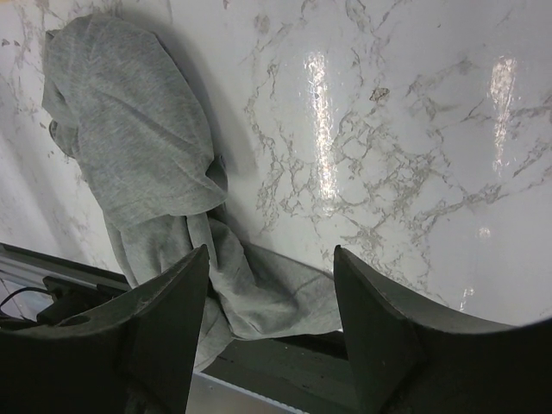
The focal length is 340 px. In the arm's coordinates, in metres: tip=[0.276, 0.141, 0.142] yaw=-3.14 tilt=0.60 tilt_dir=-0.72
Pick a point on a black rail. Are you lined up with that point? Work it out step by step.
Black rail: at (284, 361)
Where the gripper would land, going straight down: (351, 162)
Offset right in the picture: about -0.054 m
Offset up in the picture: about -0.260 m
Picture right, in the arm's axes = (cos(yaw), sin(yaw)) = (cos(-3.14), sin(-3.14)) = (-1.000, -0.002)
Picture up, in the arm's axes = (-sin(yaw), cos(yaw)) = (0.002, -1.000)
Move = offset right * picture right + offset up * picture up = -0.054 * (-1.000, -0.002) + (-0.260) * (0.002, -1.000) = (0.053, 0.260) m
Target = tip + move = (0.276, 0.141) + (0.053, 0.260) = (0.329, 0.401) m
Length of the move = sqrt(0.053^2 + 0.260^2) = 0.265 m
Lined up (within 0.02 m)? 0.265 >= 0.02, so no
